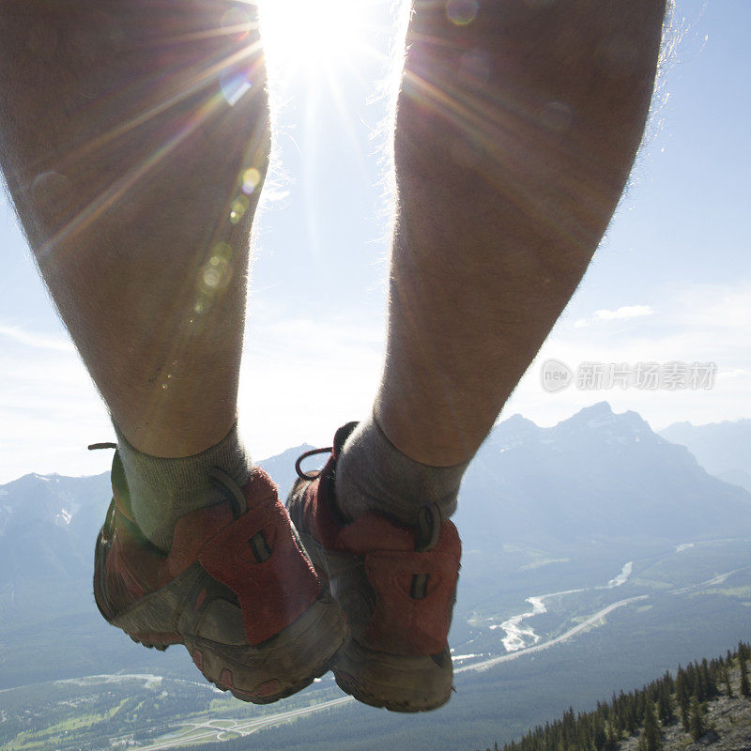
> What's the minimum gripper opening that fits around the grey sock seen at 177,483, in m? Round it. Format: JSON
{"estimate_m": 0.08}
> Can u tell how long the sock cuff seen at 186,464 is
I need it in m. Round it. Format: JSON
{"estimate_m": 0.08}
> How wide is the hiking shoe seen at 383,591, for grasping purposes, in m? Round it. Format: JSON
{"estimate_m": 0.09}
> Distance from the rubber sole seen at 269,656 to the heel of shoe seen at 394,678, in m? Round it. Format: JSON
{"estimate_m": 0.09}
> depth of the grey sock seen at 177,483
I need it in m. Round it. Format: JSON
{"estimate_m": 0.43}
